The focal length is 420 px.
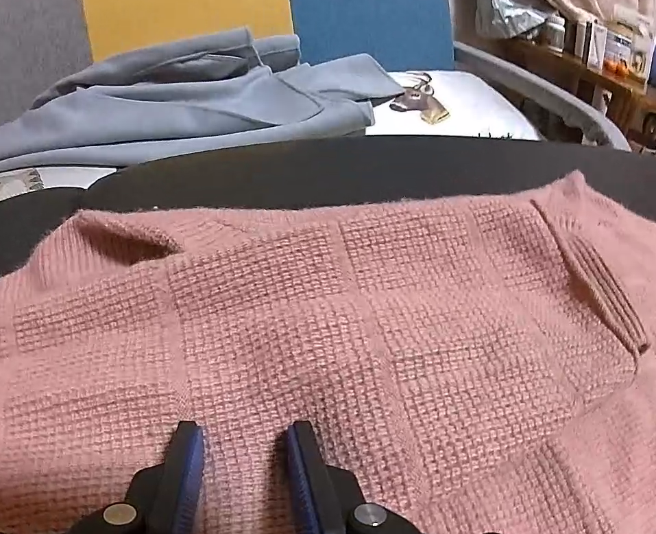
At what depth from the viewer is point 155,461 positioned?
0.336ft

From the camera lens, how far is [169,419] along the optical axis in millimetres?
114

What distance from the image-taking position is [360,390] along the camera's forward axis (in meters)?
0.121

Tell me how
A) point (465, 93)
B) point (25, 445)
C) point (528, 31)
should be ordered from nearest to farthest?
point (25, 445), point (465, 93), point (528, 31)

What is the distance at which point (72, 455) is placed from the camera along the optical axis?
10.0 cm

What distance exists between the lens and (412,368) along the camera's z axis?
128mm

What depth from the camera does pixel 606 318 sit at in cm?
15.4

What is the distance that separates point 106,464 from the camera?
10.0 centimetres

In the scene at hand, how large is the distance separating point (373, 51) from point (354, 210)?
30.04 inches

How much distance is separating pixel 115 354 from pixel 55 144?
51.9 cm

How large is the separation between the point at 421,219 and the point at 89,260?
0.151 metres

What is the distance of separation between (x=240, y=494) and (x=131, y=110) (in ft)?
1.907

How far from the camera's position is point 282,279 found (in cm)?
15.2

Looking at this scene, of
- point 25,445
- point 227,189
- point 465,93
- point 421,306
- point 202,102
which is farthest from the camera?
point 465,93

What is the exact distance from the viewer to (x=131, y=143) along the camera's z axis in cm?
51.2

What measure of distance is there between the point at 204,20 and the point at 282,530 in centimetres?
80.3

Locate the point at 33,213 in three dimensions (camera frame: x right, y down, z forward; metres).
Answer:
(-0.207, -0.045, 0.246)

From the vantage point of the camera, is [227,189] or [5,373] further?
[227,189]

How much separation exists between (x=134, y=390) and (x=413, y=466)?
0.292ft

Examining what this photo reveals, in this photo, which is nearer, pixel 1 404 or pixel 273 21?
pixel 1 404

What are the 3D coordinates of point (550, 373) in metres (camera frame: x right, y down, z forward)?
(0.082, 0.035, 0.134)

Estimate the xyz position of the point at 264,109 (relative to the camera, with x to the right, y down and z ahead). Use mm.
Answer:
(-84, -231, 581)

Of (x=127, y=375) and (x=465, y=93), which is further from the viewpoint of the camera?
(x=465, y=93)
